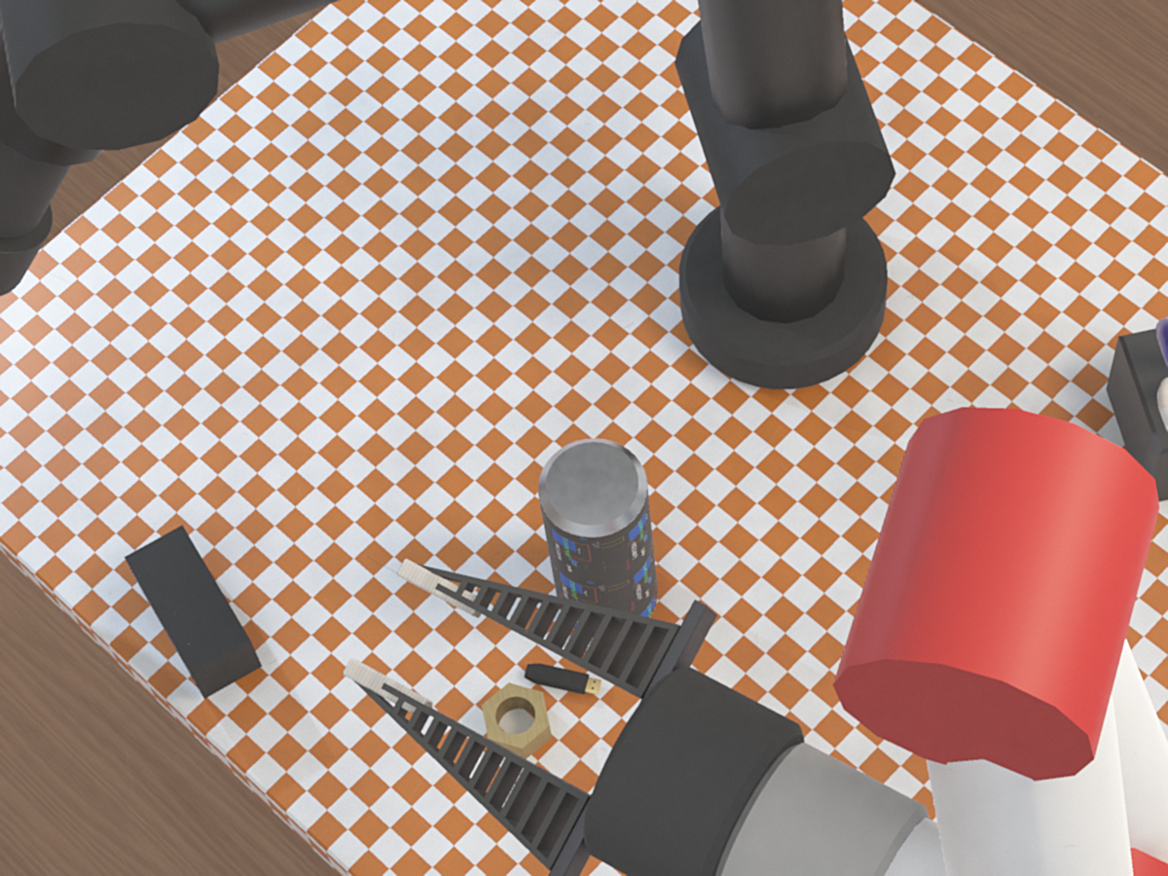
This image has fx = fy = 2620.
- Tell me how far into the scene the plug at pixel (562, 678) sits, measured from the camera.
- About 1.36 m.
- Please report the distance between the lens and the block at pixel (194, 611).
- About 1.35 m.
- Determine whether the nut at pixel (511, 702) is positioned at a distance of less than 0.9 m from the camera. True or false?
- False.
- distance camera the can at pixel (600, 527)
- About 1.25 m.
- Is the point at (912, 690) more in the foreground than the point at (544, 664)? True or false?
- True.
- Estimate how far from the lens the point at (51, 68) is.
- About 1.08 m.
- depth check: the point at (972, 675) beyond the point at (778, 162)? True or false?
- False.
